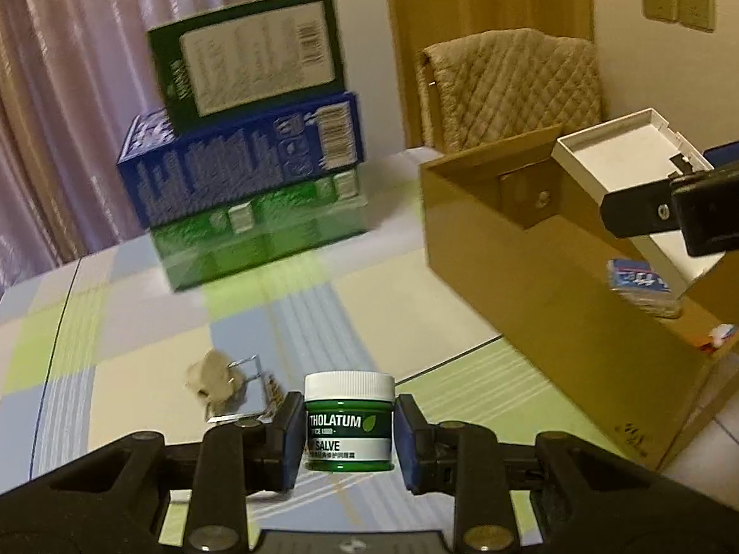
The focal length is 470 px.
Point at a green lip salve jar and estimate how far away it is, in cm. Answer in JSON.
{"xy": [350, 405], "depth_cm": 13.9}
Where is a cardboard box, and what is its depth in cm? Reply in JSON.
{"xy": [172, 175], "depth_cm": 47.8}
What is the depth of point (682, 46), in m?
0.638
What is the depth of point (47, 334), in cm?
53.0
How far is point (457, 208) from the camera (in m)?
0.413
